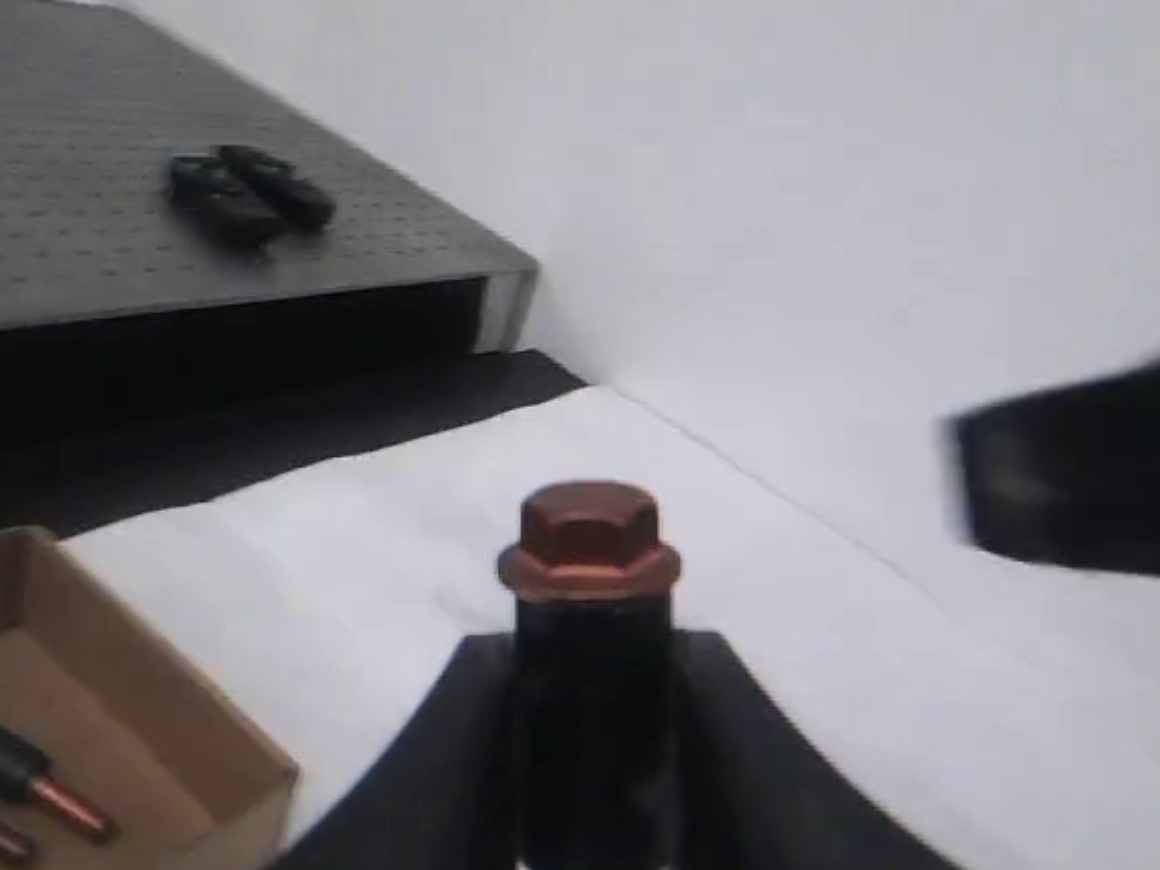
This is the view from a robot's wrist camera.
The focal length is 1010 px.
Width-wise, the copper bolt at column 589, row 544 comes in at 1.5 centimeters.
The distance from the camera to the copper bolt at column 589, row 544 comes out to 10.2 centimeters.
The range from the camera to the cardboard box is 38.7 centimeters.
